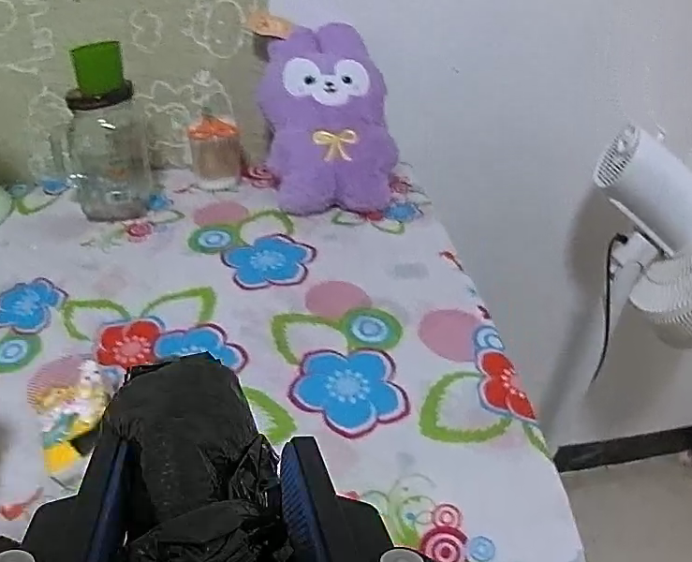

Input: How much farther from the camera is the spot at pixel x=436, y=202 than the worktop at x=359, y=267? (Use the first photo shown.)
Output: 27.0 centimeters more distance.
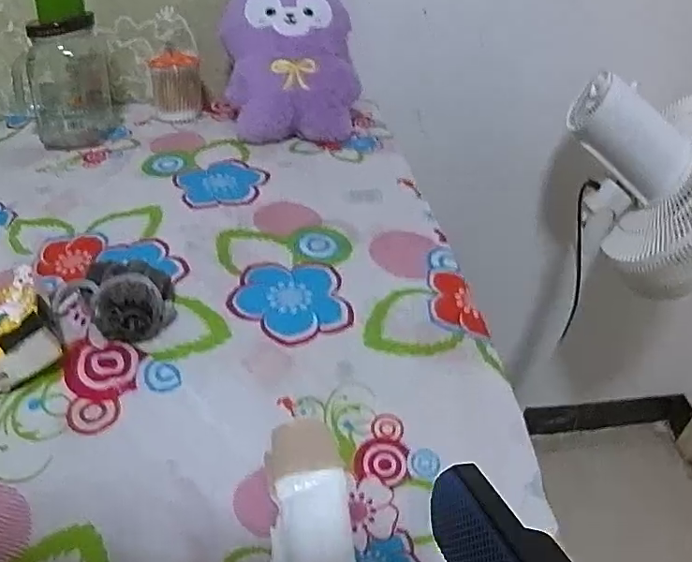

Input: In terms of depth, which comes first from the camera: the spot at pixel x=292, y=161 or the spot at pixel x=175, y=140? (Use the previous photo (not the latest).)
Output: The spot at pixel x=292, y=161 is nearer the lens.
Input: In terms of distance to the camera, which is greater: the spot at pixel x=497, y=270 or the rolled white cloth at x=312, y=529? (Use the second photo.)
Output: The spot at pixel x=497, y=270, it's more distant.
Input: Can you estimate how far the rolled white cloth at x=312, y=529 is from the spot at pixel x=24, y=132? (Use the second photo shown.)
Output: Around 59.0 centimeters, point to point.
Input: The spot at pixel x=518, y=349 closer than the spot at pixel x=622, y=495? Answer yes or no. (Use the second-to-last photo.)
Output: yes
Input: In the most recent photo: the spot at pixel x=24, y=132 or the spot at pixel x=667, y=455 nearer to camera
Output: The spot at pixel x=24, y=132, it seems.
